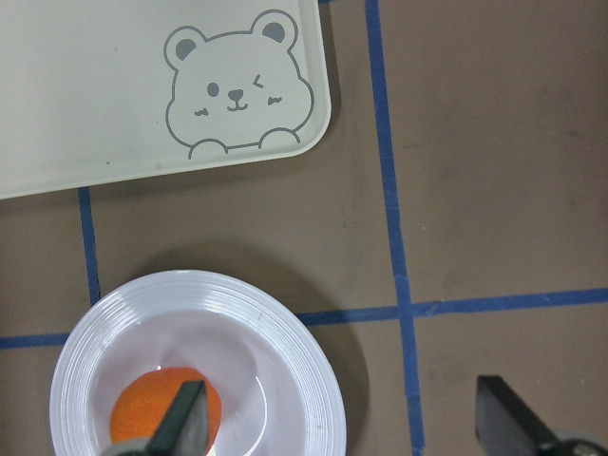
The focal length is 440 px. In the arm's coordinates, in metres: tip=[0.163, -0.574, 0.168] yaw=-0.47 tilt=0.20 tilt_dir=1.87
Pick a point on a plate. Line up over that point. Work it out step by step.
Plate: pixel (207, 322)
Going straight down, the gripper lands at: (355, 311)
Gap right in the image ≈ -0.109 m
Gap up in the image ≈ -0.005 m
Image right, in the arm's axes = (cos(yaw), sin(yaw)) = (cos(-0.47), sin(-0.47)) = (0.892, -0.453)
Image up, in the arm's axes = (-sin(yaw), cos(yaw)) = (0.453, 0.892)
Move = gap right · image right + gap up · image up = -0.109 · (0.892, -0.453) + (-0.005) · (0.453, 0.892) = (-0.099, 0.045) m
New position = tip + move = (0.163, -0.574) + (-0.099, 0.045) = (0.064, -0.529) m
Distance to move = √((-0.099)² + 0.045²) = 0.109 m
Lined up already (within 0.02 m)? 0.109 ≥ 0.02, so no
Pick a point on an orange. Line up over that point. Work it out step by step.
Orange: pixel (140, 408)
Going straight down, the gripper lands at: (355, 311)
Gap right in the image ≈ -0.139 m
Gap up in the image ≈ -0.054 m
Image right, in the arm's axes = (cos(yaw), sin(yaw)) = (cos(-0.47), sin(-0.47)) = (0.892, -0.453)
Image up, in the arm's axes = (-sin(yaw), cos(yaw)) = (0.453, 0.892)
Move = gap right · image right + gap up · image up = -0.139 · (0.892, -0.453) + (-0.054) · (0.453, 0.892) = (-0.148, 0.015) m
New position = tip + move = (0.163, -0.574) + (-0.148, 0.015) = (0.015, -0.559) m
Distance to move = √((-0.148)² + 0.015²) = 0.149 m
Lined up already (within 0.02 m)? 0.149 ≥ 0.02, so no
